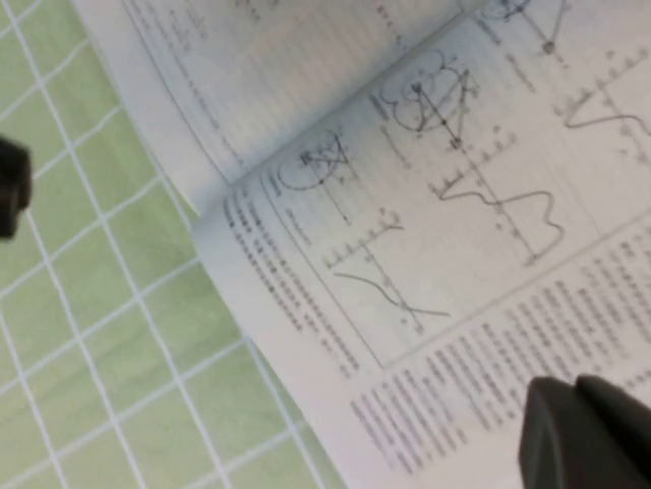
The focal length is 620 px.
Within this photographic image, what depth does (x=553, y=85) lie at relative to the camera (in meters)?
0.221

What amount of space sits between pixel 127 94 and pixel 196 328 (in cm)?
11.7

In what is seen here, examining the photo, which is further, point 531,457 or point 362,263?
point 362,263

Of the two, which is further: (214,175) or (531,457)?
(214,175)

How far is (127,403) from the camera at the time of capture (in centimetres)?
30.0

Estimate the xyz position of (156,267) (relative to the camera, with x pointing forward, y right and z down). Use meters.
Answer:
(0.306, -0.083, 0.005)

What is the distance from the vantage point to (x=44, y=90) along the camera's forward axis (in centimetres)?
34.9

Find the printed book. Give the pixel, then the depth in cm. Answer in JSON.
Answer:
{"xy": [458, 204], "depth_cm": 23.1}

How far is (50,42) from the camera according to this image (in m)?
0.345

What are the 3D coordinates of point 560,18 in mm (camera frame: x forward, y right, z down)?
(222, 85, -85)

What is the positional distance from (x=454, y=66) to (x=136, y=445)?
0.221 meters

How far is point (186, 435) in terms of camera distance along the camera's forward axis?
287mm

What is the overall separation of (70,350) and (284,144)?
0.163 meters

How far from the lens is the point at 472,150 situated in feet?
0.755

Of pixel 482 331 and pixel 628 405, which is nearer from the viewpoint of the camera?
pixel 628 405

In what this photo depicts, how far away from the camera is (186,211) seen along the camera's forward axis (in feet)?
1.001

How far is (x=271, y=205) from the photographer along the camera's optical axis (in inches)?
10.06

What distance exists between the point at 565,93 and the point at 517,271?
65 mm
